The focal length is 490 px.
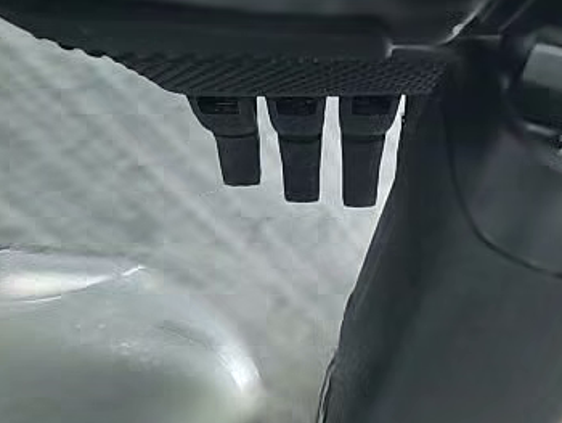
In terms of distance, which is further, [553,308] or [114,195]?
[114,195]

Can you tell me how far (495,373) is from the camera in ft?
0.24

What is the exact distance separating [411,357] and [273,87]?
5.4 cm

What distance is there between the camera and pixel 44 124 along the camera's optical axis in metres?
0.60

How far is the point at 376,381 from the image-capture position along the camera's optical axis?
0.09 meters

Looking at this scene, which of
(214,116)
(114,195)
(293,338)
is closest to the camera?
(214,116)

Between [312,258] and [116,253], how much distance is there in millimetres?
352

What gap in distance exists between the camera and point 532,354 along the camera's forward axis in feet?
0.23

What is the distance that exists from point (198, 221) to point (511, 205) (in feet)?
2.27

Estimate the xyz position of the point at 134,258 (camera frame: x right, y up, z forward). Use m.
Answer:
(-0.191, -0.060, 0.676)

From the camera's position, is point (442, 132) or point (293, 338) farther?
point (293, 338)

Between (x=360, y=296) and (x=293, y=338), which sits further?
(x=293, y=338)

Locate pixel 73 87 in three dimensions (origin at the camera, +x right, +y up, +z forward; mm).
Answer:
(-251, 152, 622)

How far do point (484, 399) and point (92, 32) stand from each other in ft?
0.26

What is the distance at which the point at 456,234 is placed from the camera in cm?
6.5

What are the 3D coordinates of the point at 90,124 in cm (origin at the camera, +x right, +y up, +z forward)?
(-23.5, 10.9, 63.7)

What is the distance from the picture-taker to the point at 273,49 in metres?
0.06

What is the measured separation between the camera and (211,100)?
133 mm

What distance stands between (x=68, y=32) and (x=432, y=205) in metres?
0.05

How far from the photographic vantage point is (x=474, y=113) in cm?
6.0

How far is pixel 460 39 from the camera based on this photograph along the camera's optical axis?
0.200 ft

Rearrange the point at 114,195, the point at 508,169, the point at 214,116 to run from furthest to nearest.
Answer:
the point at 114,195 → the point at 214,116 → the point at 508,169
